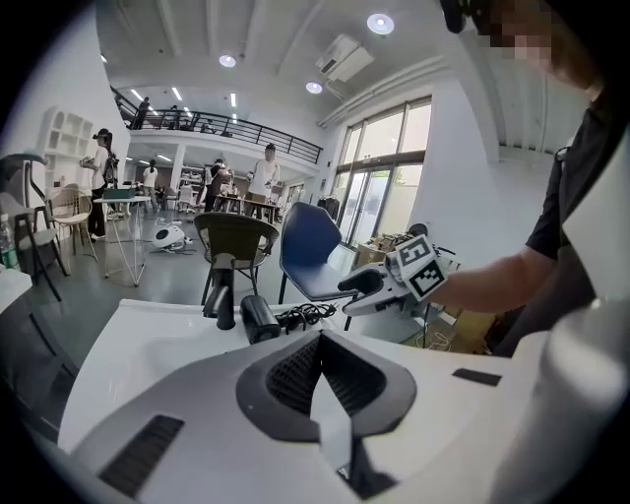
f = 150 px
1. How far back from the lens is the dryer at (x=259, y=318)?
0.29 metres, roughly.
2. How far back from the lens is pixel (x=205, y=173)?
2.68 metres, roughly.
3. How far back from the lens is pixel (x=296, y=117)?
4.53 metres, roughly.
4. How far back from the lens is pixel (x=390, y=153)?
3.14 metres, roughly.
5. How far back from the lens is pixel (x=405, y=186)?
2.85 metres, roughly.
